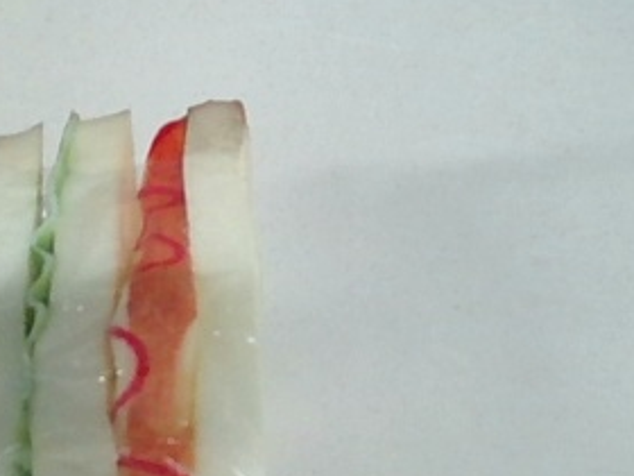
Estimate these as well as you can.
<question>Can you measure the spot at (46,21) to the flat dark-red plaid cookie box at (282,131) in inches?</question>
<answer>not in frame</answer>
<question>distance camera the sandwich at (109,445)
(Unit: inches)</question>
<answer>~5.2 in</answer>
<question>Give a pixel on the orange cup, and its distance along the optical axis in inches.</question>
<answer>no orange cup in this image</answer>
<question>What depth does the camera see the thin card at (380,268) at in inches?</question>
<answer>not visible</answer>
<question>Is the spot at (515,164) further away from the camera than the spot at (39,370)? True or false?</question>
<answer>true</answer>
